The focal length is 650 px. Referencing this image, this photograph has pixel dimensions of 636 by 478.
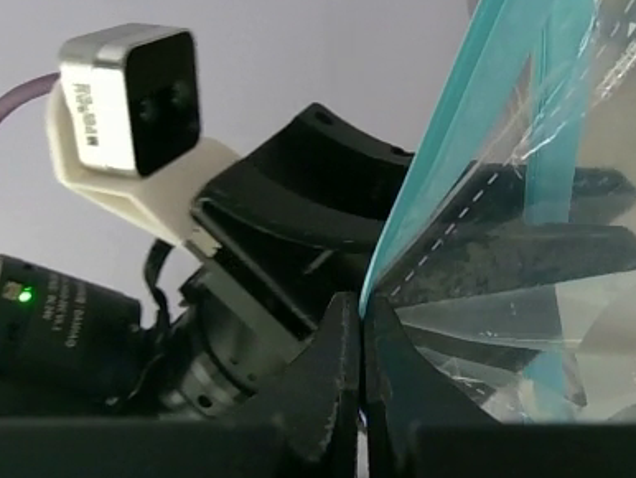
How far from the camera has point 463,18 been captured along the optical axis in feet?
2.02

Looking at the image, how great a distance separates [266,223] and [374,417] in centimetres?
10.7

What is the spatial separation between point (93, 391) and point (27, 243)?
492 mm

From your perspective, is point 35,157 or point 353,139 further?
point 35,157

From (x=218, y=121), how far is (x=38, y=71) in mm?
165

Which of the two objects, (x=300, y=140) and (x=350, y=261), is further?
(x=300, y=140)

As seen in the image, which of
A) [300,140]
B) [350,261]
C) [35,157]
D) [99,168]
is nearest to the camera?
[350,261]

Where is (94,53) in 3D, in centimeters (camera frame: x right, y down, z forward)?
(-6.8, -5.7, 20.1)

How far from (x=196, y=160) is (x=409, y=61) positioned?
0.44 meters

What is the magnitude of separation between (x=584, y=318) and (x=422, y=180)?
6.7cm

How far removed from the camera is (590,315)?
0.18 m

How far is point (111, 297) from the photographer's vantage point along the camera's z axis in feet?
0.83

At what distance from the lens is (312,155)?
0.791 ft

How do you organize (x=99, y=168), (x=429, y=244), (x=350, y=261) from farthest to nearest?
(x=99, y=168), (x=350, y=261), (x=429, y=244)

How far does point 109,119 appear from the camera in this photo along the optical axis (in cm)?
20.9

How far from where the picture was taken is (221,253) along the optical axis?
20.0cm

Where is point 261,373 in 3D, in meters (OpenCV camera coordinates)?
(-0.019, 0.046, 0.228)

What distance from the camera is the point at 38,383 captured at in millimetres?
224

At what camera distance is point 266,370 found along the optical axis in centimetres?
22.6

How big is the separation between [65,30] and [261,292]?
0.48 metres

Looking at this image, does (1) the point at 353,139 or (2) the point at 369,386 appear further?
(1) the point at 353,139

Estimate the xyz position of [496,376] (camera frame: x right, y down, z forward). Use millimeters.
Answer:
(49, 38, 176)

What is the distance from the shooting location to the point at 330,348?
0.11 meters
